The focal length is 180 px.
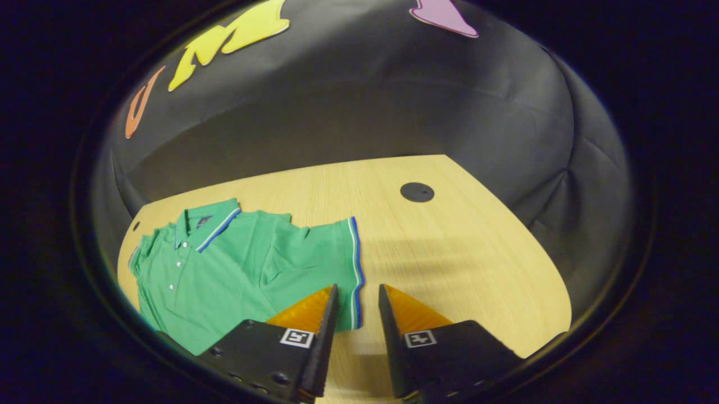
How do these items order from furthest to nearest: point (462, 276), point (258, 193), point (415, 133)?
point (415, 133) > point (258, 193) > point (462, 276)

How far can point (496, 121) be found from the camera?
0.26 m

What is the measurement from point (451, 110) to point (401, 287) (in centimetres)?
35.8

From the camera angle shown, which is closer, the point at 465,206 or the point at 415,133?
the point at 465,206

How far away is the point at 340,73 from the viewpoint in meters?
0.21

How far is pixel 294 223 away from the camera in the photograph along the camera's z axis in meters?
0.23

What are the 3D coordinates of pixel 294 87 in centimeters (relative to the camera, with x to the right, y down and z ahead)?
(-11.0, -22.4, 21.5)

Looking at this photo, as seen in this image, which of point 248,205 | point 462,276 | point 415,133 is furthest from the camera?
point 415,133

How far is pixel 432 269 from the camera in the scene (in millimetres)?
167

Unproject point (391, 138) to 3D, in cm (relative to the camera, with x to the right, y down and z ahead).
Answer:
(6.1, -15.8, 33.4)

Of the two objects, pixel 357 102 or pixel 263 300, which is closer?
pixel 263 300

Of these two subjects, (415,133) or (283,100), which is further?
(415,133)

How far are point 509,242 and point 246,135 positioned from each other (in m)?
0.48

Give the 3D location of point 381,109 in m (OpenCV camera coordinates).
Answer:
(0.036, -0.199, 0.277)

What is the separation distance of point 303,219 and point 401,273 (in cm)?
15.1

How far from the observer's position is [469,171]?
1.222ft

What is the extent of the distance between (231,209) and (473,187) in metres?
0.43

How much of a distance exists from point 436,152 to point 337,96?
0.26 m

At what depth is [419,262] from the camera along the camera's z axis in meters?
0.18

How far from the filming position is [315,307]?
100 millimetres

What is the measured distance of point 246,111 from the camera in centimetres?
22.8

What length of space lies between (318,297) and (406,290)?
0.277 feet

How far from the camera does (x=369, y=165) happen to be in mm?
351
